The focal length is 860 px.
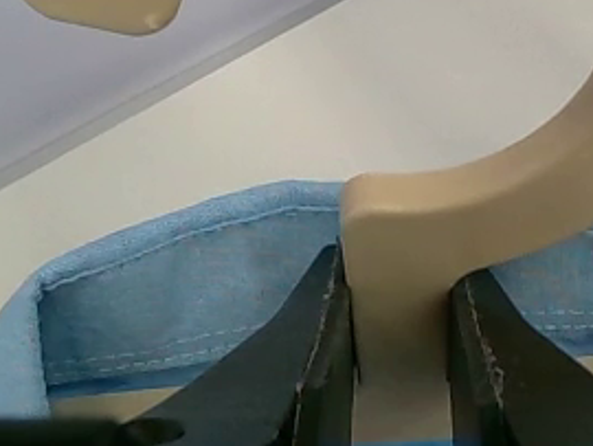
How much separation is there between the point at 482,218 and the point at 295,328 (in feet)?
0.091

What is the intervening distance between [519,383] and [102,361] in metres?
0.098

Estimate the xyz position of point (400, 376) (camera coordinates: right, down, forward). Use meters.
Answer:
(0.017, 0.024, 0.135)

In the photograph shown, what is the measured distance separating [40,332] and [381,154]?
1.903ft

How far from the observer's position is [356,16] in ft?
2.611

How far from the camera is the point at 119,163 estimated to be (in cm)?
74.4

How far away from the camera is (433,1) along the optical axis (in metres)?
0.796

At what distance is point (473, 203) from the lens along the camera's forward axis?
0.108 m

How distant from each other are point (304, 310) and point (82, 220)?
63.6 cm

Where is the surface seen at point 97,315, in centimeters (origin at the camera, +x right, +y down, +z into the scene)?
(-3.4, 1.6, 15.9)

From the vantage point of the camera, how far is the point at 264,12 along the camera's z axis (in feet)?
2.587

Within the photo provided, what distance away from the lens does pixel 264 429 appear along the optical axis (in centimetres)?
7.3

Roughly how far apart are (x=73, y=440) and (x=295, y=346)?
2.43 inches

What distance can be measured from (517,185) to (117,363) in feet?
0.291

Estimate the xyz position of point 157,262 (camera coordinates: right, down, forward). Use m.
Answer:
(-0.024, 0.007, 0.155)

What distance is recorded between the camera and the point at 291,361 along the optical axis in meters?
0.094

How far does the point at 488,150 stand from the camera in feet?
2.338

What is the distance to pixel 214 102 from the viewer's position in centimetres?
76.5
